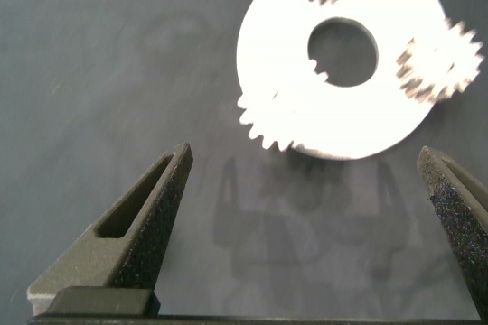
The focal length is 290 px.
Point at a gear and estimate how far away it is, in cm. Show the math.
Location: (440, 60)
Edges: (423, 34), (456, 90)
Size in pixels = sqrt((456 - 423)**2 + (90 - 34)**2) = 65 px
Actual size ~ 3.8 cm
Depth = focal length * actual size / size in pixels = 290 * 3.8 / 65 = 17.0 cm
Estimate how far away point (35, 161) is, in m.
0.21
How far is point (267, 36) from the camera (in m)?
0.20
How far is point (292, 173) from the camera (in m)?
0.21
